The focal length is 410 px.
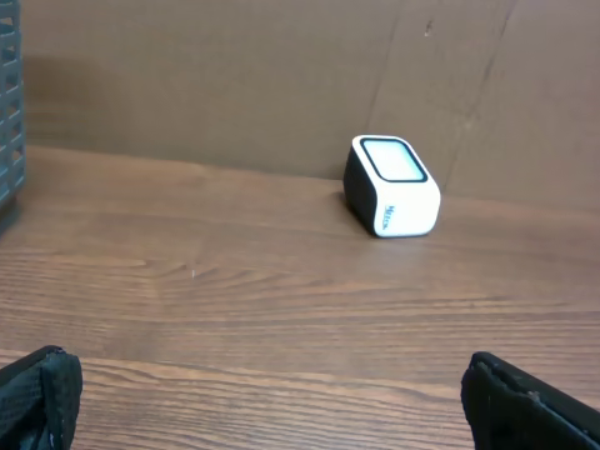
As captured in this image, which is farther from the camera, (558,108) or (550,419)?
(558,108)

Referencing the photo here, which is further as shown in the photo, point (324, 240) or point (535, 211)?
point (535, 211)

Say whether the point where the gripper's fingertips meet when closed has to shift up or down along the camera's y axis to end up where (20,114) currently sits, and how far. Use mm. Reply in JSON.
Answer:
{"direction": "up", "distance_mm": 137}

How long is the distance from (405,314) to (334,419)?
14.0 centimetres

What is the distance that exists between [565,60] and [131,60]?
1.931 ft

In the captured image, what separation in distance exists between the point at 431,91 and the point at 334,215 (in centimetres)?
23.0

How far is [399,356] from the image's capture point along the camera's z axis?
33.6 centimetres

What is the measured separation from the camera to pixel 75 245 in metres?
0.384

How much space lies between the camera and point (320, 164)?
2.056ft

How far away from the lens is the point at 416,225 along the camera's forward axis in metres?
0.508

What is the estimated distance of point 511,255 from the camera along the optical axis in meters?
0.518

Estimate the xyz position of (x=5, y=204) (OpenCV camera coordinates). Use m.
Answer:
(-0.282, -0.020, 0.365)

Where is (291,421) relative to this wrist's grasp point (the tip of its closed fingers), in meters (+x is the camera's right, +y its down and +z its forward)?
(0.003, 0.096, 0.172)

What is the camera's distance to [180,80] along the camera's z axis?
21.71 inches

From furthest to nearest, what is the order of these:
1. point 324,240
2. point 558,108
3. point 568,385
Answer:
point 558,108, point 324,240, point 568,385

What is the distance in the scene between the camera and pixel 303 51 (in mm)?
544

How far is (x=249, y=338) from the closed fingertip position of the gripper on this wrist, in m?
0.237

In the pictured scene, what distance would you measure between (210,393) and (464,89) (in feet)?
1.720

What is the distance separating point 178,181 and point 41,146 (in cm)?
22.3

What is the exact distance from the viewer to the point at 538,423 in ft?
0.242

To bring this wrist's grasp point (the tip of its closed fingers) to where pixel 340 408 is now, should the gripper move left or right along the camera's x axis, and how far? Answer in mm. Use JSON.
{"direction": "right", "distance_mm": 36}

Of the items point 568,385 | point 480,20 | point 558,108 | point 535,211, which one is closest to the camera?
point 568,385

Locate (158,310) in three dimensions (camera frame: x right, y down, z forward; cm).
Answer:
(-11.8, 7.1, 33.0)

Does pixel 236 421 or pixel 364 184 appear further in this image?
pixel 364 184

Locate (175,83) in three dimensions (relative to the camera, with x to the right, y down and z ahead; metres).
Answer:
(-0.173, -0.198, 0.553)

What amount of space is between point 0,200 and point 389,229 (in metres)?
0.407

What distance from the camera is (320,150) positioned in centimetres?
61.6
